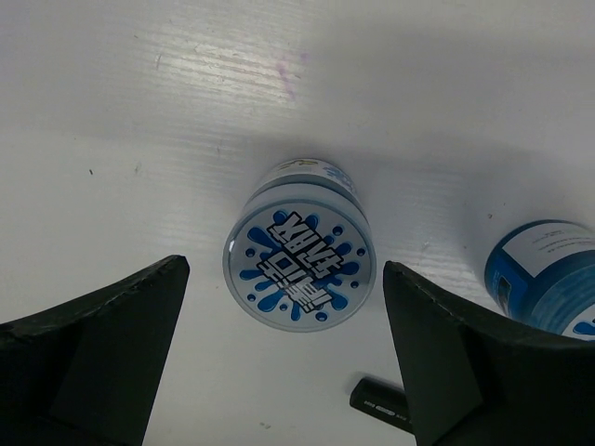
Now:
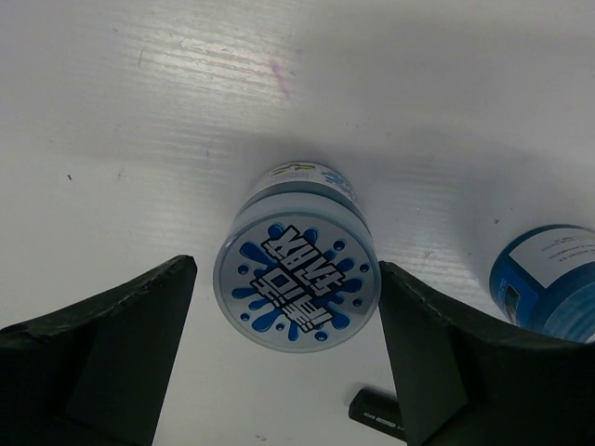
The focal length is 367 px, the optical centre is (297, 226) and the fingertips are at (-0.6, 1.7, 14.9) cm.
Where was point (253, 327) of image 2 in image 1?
[258, 307]
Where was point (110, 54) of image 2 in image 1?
[130, 58]
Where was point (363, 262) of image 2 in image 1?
[360, 246]
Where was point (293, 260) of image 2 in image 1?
[296, 244]
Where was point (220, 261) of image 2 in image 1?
[229, 245]
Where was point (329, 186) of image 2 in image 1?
[330, 179]
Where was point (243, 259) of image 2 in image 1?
[250, 243]
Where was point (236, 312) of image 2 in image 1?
[243, 293]
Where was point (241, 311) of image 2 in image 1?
[248, 292]
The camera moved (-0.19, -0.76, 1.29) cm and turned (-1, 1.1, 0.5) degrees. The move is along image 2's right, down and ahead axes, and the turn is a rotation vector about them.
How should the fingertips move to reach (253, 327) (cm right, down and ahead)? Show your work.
Match in image 1: (258, 307)
Lens distortion: small
With the camera's turn undone = (258, 307) rotated by (1, -1.1, -0.5) degrees = (252, 301)
Shift in y = 301 - 327 = -26 px
Pixels from centre = 301 - 226 = 75 px
Depth = (focal length * move down - pixels from centre * move ahead) / shift = (367 * (-0.76) - 75 * 1.29) / (-26) = (-278.92 - 96.75) / (-26) = -375.67 / (-26) = 14.4 cm
Right of the camera = (x - centre x) * depth / focal length = (253 - 297) * 14.4 / 367 = -1.7 cm
Down from the camera = (y - centre y) * depth / focal length = (327 - 226) * 14.4 / 367 = 4.0 cm
From the fingertips = (right, down, depth) - fingertips = (-1.7, 4.0, 14.4) - (-0.6, 1.7, 14.9) = (-1.1, 2.3, -0.5) cm
Would closing now pinch that exact spot? maybe
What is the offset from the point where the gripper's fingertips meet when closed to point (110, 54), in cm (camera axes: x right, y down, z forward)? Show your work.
Match in image 1: (130, 58)
Lens distortion: small
With the camera's turn undone = (130, 58) rotated by (1, -1.1, -0.5) degrees = (118, 50)
Shift in x = 118 - 110 = 8 px, too small to triangulate
Depth ≈ 17.3 cm
Right of the camera ≈ -9.0 cm
Down from the camera ≈ -8.2 cm
From the fingertips = (right, down, depth) - fingertips = (-9.0, -8.2, 17.3) - (-0.6, 1.7, 14.9) = (-8.4, -9.9, 2.4) cm
Would closing now pinch that exact spot? no
